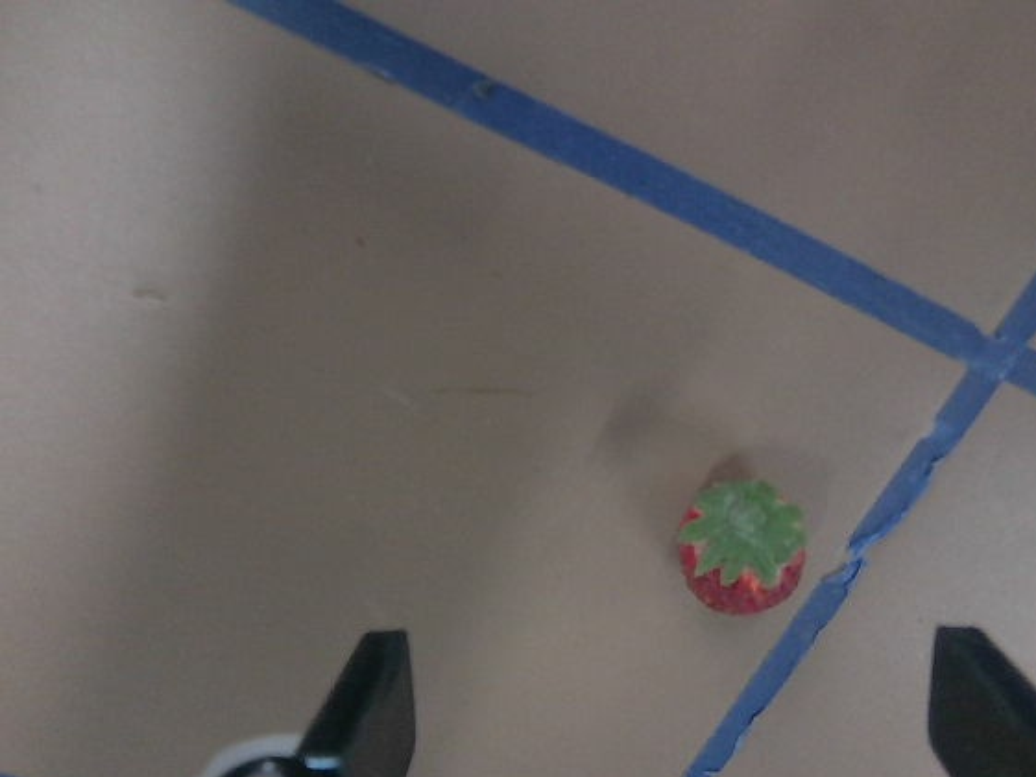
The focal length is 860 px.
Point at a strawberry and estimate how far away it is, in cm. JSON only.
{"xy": [741, 536], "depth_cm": 20.0}
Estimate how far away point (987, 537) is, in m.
0.235
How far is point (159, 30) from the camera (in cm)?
17.5
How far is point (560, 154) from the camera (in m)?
0.188
